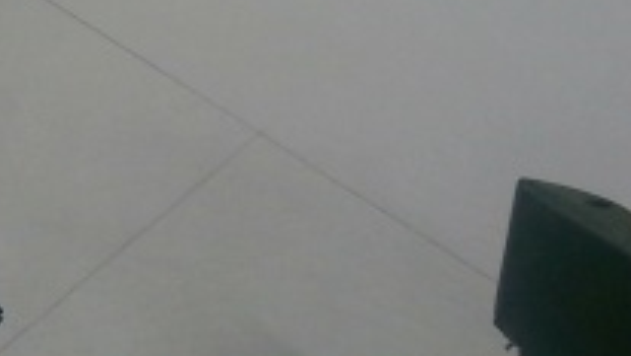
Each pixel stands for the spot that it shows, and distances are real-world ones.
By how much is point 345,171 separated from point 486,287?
42 millimetres

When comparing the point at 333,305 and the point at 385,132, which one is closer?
the point at 333,305

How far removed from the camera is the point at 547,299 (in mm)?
93

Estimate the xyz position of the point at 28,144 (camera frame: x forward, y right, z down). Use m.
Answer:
(0.157, -0.072, -0.009)

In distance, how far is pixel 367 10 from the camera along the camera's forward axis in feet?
0.71

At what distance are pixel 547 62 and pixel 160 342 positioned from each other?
14.7cm

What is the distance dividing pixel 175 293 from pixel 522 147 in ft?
0.34

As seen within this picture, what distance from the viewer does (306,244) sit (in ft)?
0.51

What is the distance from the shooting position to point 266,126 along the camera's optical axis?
6.94 inches

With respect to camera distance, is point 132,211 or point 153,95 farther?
point 153,95

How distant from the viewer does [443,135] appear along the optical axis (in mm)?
187

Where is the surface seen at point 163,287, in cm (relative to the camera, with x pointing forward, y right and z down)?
(13.9, -3.3, 2.4)

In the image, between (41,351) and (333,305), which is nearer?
(41,351)

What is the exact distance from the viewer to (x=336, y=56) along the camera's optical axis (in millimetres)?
201

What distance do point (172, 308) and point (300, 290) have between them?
28mm

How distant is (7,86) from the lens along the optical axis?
0.17m

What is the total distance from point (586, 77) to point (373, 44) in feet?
0.21

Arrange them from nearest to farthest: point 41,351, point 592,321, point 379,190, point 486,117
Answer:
point 592,321
point 41,351
point 379,190
point 486,117

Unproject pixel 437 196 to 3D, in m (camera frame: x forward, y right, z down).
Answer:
(0.172, 0.029, 0.005)

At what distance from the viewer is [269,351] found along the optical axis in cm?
13.5

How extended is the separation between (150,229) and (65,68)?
0.06 meters

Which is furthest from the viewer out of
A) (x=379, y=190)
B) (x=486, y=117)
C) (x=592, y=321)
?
(x=486, y=117)

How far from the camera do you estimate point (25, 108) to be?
0.16 metres
